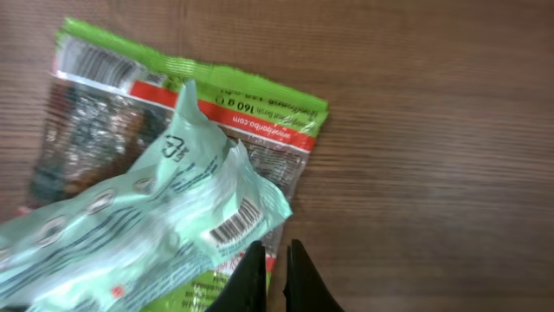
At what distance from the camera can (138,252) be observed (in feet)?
0.424

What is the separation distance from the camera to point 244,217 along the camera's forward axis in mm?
146

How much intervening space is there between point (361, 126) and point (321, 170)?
3.7 cm

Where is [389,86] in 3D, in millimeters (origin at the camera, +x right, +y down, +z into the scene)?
(70, -44, 175)

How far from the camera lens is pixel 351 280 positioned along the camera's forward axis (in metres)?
0.176

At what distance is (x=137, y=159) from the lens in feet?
0.502

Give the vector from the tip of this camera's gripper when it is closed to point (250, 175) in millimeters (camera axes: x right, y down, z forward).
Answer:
(-14, -23, 60)

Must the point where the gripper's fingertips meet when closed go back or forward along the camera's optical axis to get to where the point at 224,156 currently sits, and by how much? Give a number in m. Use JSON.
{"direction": "forward", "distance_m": 0.052}

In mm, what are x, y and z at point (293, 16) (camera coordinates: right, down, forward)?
(10, -83, 166)

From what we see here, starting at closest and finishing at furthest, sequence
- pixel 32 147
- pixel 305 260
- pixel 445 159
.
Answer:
pixel 305 260 < pixel 32 147 < pixel 445 159

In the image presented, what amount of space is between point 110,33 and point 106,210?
3.83 inches

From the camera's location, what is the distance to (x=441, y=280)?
0.184m

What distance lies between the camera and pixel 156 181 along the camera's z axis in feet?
0.439

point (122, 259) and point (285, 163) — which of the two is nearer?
point (122, 259)

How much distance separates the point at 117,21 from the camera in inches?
6.06

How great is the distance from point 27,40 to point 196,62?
88mm

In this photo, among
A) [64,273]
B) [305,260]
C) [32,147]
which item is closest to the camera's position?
[305,260]

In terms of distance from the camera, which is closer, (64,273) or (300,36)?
(64,273)

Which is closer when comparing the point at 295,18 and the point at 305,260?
the point at 305,260

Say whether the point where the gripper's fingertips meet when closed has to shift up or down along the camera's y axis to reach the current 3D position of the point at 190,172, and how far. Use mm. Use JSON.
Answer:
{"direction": "up", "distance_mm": 26}

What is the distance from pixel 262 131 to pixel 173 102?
5.3 cm

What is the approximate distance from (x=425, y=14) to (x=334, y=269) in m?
0.170

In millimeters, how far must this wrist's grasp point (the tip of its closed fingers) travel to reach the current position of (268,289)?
89

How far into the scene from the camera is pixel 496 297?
0.190m

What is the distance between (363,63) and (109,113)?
15.1 cm

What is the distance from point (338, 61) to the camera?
17.0 cm

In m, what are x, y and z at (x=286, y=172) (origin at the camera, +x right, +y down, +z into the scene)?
(0.006, 0.010, 0.168)
